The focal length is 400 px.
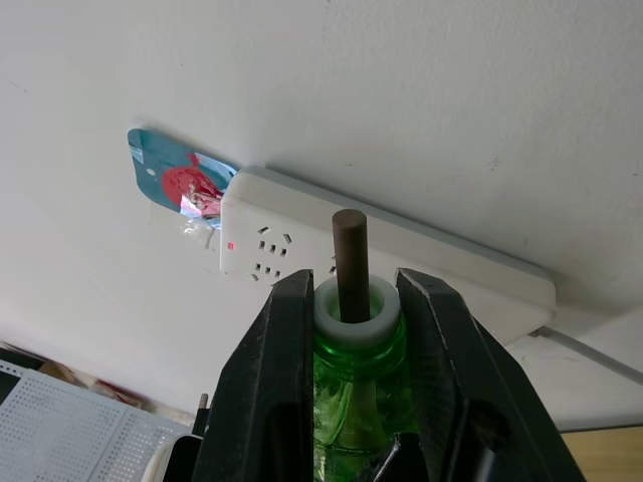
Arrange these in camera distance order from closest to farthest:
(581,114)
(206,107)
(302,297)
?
(302,297) → (581,114) → (206,107)

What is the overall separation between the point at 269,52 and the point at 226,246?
104mm

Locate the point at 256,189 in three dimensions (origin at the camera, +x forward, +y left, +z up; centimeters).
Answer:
(18.9, 3.2, 2.6)

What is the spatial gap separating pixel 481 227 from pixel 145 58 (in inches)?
6.70

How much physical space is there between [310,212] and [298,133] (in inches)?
1.47

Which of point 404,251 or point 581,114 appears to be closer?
point 581,114

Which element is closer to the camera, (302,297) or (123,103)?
(302,297)

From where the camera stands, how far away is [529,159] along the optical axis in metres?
0.150

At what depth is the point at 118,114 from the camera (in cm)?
19.6

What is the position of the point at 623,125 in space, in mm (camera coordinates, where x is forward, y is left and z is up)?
(128, -100, 39)

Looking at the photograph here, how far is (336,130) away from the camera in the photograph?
0.169m

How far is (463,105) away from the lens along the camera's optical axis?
0.141 metres

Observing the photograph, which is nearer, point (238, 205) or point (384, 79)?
point (384, 79)

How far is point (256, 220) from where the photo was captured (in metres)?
0.192

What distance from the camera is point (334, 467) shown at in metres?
0.096

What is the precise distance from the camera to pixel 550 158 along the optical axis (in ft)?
0.481

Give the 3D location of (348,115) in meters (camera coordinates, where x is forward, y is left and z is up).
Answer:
(0.161, -0.011, 0.052)

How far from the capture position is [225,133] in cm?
18.9

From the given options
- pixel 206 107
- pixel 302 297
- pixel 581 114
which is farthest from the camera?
pixel 206 107

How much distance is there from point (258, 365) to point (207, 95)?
143 millimetres

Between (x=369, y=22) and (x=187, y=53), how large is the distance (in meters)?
0.077

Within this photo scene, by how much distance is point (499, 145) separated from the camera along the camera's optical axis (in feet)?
0.489
